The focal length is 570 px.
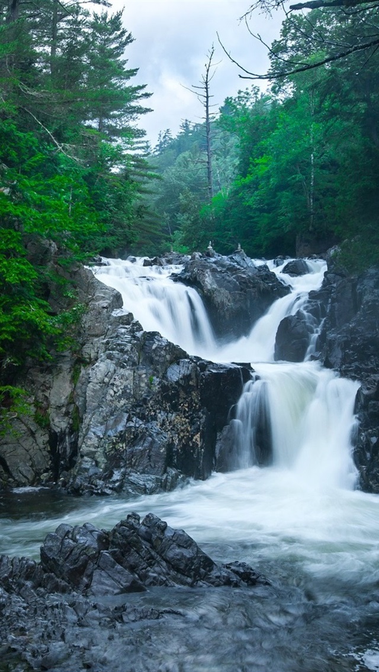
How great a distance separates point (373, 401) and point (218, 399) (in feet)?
10.7

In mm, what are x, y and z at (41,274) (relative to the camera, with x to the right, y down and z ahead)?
(-3413, -1424, 13078)

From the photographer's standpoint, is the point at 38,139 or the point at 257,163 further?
the point at 257,163

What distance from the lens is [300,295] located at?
18594mm

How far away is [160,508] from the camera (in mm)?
9812

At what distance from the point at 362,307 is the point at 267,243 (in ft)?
46.4

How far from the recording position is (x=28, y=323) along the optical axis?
461 inches

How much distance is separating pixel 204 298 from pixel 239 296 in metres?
1.30

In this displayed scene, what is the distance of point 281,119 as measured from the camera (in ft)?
90.5

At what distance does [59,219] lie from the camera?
474 inches

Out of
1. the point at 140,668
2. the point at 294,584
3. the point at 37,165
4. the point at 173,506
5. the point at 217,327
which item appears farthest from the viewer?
the point at 217,327

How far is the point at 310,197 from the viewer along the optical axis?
26.2m

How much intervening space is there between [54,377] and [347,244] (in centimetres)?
879

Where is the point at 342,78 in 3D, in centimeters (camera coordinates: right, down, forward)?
(441, -742, 1639)

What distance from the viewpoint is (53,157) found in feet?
52.6

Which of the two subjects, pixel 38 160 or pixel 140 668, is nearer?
pixel 140 668

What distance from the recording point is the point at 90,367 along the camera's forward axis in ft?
40.1

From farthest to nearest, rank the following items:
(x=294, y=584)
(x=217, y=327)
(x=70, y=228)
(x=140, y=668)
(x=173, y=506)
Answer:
(x=217, y=327) → (x=70, y=228) → (x=173, y=506) → (x=294, y=584) → (x=140, y=668)

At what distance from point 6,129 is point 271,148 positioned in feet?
55.9

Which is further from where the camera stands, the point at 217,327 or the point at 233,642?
the point at 217,327

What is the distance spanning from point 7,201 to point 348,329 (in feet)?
28.5

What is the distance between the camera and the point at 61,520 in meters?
9.02

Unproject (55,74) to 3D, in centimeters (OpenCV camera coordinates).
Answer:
(-384, -748, 1627)
